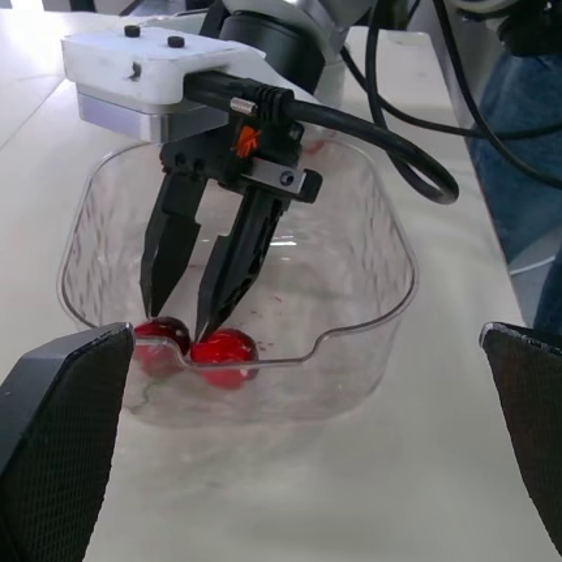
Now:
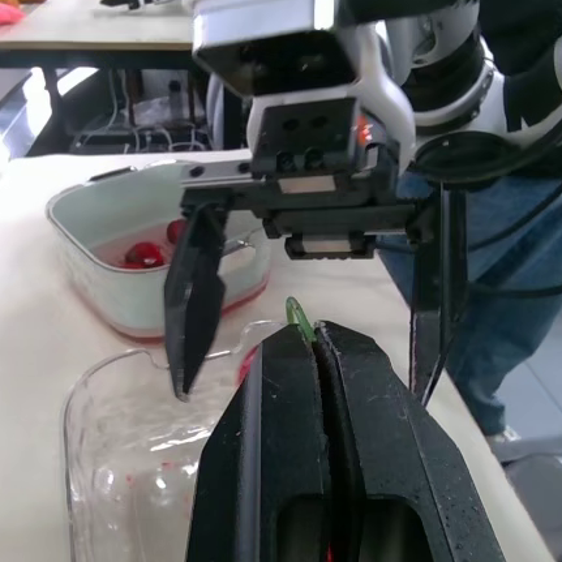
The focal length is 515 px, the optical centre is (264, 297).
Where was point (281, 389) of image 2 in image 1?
on the gripper
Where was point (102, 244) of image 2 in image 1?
hidden
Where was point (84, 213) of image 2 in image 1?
hidden
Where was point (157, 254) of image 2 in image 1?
hidden
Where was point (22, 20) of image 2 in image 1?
out of view
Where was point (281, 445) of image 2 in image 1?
on the gripper
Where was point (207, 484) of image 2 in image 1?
on the gripper
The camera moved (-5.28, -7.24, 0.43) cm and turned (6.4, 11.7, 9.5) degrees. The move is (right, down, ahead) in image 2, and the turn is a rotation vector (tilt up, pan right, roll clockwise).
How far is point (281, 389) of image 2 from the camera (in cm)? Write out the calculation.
In image 1: it moves with the camera, so can't triangulate
Estimated depth ~ 7.0 cm
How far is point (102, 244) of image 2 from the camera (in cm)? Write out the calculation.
In image 1: hidden, so can't triangulate
Estimated depth ~ 45.6 cm
